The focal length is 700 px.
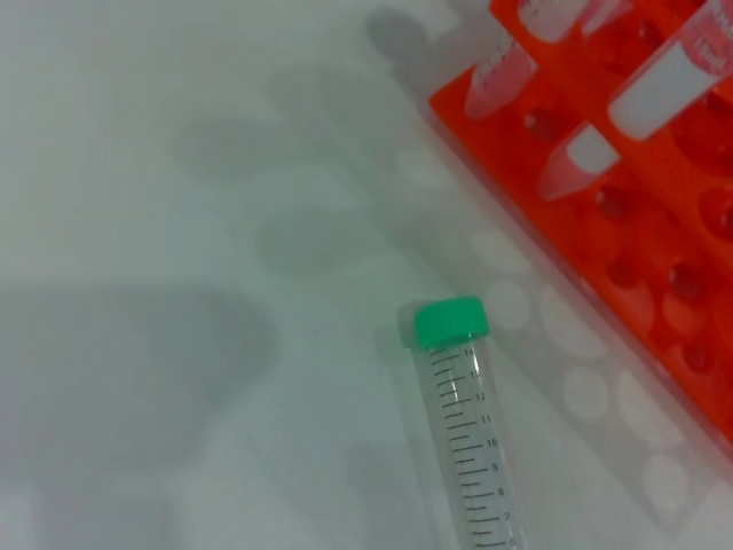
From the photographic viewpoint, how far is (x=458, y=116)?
0.743 feet

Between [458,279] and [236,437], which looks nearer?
[236,437]

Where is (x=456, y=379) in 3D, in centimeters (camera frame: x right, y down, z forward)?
(2.7, 2.8, 19.4)

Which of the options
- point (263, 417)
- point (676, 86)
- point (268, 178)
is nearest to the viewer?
point (676, 86)

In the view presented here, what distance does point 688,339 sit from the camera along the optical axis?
0.225 metres

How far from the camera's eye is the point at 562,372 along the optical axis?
21.8 centimetres

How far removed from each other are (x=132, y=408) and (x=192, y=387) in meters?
0.016

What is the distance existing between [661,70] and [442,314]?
81 mm

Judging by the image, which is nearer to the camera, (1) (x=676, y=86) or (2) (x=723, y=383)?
(1) (x=676, y=86)

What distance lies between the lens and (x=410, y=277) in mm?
214

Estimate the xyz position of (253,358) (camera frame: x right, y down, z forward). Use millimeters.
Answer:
(-29, 22, 192)

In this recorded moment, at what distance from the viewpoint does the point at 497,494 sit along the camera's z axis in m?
0.182

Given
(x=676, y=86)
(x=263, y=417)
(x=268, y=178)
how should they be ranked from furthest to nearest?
1. (x=268, y=178)
2. (x=263, y=417)
3. (x=676, y=86)

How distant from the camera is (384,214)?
8.60 inches

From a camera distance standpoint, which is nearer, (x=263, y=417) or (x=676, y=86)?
(x=676, y=86)

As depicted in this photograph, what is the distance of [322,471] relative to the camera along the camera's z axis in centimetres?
18.7

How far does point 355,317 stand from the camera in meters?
0.204

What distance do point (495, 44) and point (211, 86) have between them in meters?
0.086

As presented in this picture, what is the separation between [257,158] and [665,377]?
0.486 ft

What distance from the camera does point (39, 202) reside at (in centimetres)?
19.0

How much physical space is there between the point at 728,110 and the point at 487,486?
0.418ft

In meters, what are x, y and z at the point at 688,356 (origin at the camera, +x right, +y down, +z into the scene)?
(0.104, 0.025, 0.223)

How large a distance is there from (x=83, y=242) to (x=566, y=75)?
0.449 feet
